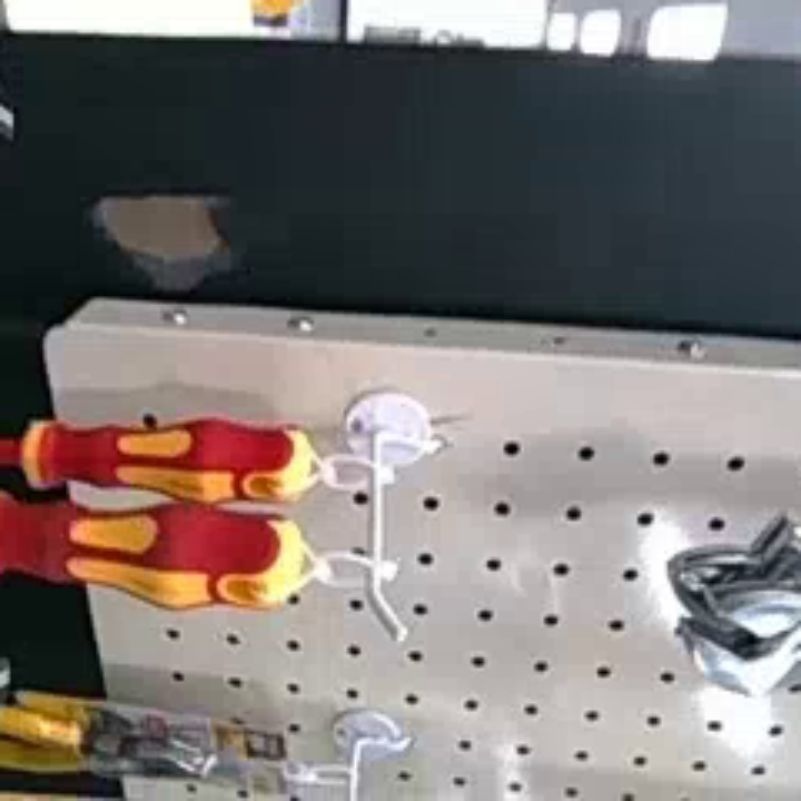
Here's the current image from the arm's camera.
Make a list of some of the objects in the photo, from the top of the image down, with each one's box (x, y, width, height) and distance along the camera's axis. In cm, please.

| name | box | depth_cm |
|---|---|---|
| white pegboard hook | [344, 390, 103, 251] | 28.1 |
| white pegboard hook | [284, 711, 130, 90] | 36.3 |

